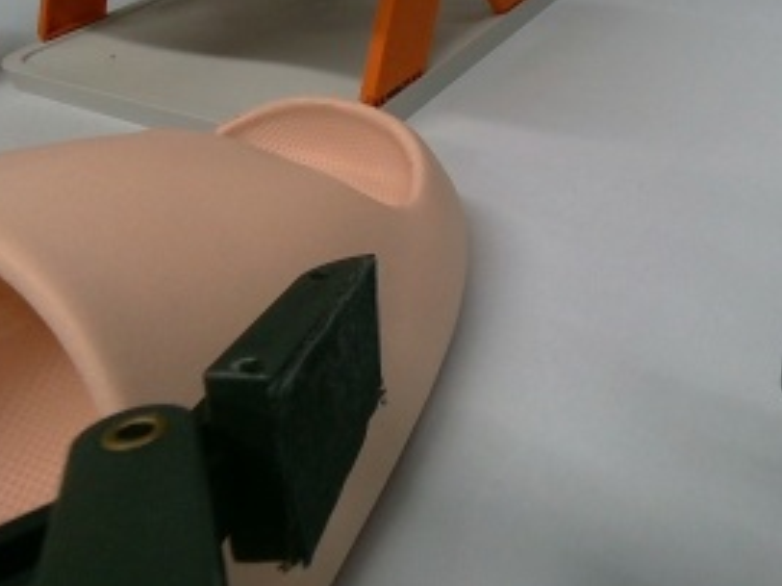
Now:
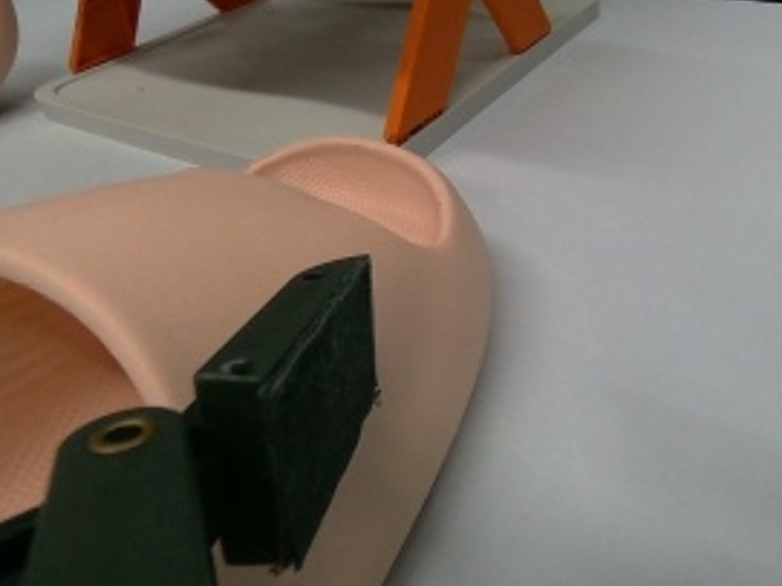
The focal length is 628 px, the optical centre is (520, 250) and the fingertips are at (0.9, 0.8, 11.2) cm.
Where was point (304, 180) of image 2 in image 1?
[274, 142]
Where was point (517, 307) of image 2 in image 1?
[496, 270]
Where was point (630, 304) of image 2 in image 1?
[612, 265]
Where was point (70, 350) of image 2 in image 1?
[18, 319]
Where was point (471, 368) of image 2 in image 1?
[446, 330]
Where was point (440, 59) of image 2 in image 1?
[417, 19]
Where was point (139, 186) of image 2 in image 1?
[84, 144]
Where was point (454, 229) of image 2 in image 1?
[428, 190]
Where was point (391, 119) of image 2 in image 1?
[367, 81]
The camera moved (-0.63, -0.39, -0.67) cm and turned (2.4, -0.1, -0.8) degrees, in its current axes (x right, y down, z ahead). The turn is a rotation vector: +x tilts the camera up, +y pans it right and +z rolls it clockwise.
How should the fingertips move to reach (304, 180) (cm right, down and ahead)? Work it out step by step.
In image 1: (274, 142)
Lens distortion: small
Without the rotation = (274, 142) rotated by (-2.4, 0.1, 0.8) degrees = (278, 166)
Shift in x = 278 - 304 = -26 px
Pixels from centre = 278 - 520 = -242 px
Depth = (focal length * move right - pixels from centre * move ahead) / shift = (628 * (-0.63) - (-242) * (-0.67)) / (-26) = (-395.64 - 162.14) / (-26) = -557.78 / (-26) = 21.5 cm
Right of the camera = (x - centre x) * depth / focal length = (304 - 520) * 21.5 / 628 = -7.4 cm
Down from the camera = (y - centre y) * depth / focal length = (180 - 250) * 21.5 / 628 = -2.4 cm
Offset = (right, down, depth) - fingertips = (-7.4, -2.4, 21.5) - (0.9, 0.8, 11.2) = (-8.3, -3.2, 10.3) cm
Between the fingers? no
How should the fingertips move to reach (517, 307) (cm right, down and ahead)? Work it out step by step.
In image 1: (496, 270)
Lens distortion: small
Without the rotation = (496, 270) rotated by (-2.4, 0.1, 0.8) degrees = (497, 296)
Shift in x = 497 - 517 = -20 px
Pixels from centre = 497 - 520 = -23 px
Depth = (focal length * move right - pixels from centre * move ahead) / shift = (628 * (-0.63) - (-23) * (-0.67)) / (-20) = (-395.64 - 15.41) / (-20) = -411.05 / (-20) = 20.6 cm
Right of the camera = (x - centre x) * depth / focal length = (517 - 520) * 20.6 / 628 = -0.1 cm
Down from the camera = (y - centre y) * depth / focal length = (307 - 250) * 20.6 / 628 = 1.9 cm
Offset = (right, down, depth) - fingertips = (-0.1, 1.9, 20.6) - (0.9, 0.8, 11.2) = (-1.0, 1.1, 9.4) cm
Between the fingers? no
